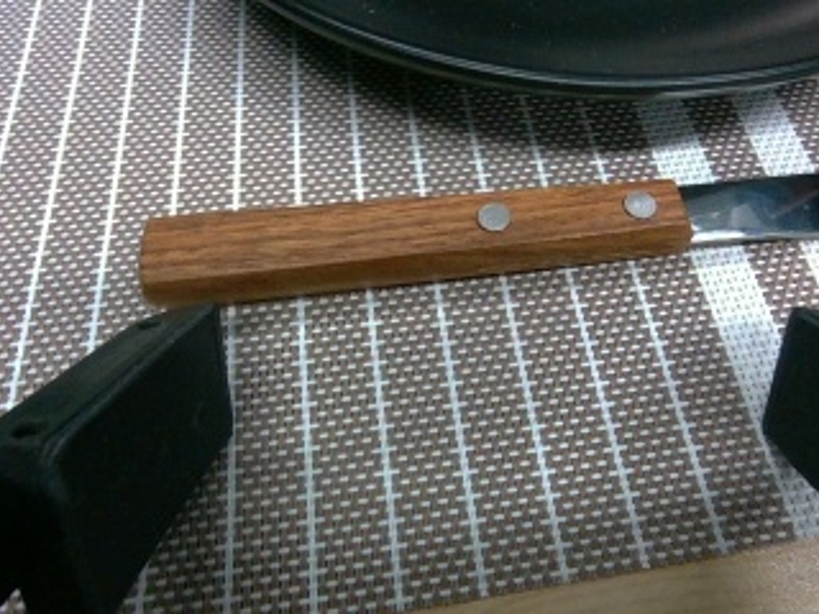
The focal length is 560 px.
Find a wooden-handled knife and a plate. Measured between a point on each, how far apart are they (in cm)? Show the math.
Wooden-handled knife: at (254, 254), depth ≈ 9.6 cm
Plate: at (628, 47), depth ≈ 11.1 cm
Gap across the image ≈ 8.2 cm
Depth gap = 11.1 - 9.6 = 1.5 cm
Total distance = sqrt(gap across the image^2 + depth gap^2) = sqrt(8.2^2 + 1.5^2) = 8.3 cm
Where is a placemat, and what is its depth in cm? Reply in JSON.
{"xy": [500, 441], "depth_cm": 9.5}
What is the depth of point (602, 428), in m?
0.095
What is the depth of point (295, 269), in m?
0.097
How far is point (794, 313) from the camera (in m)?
0.079
